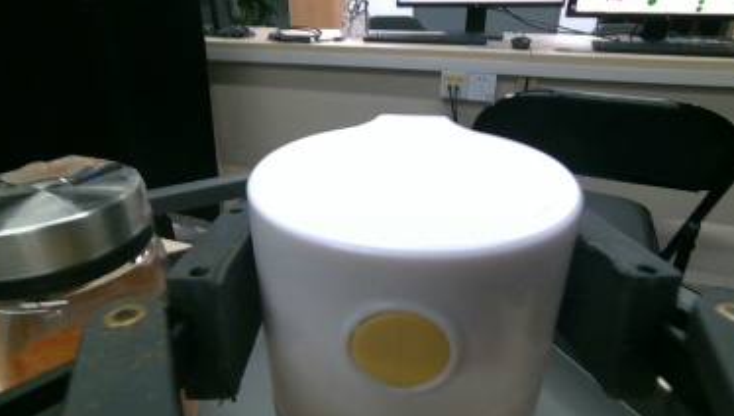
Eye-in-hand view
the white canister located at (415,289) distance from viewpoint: 0.06 m
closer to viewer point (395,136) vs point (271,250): point (271,250)
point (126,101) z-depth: 1.36 m
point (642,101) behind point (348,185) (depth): 0.62 m
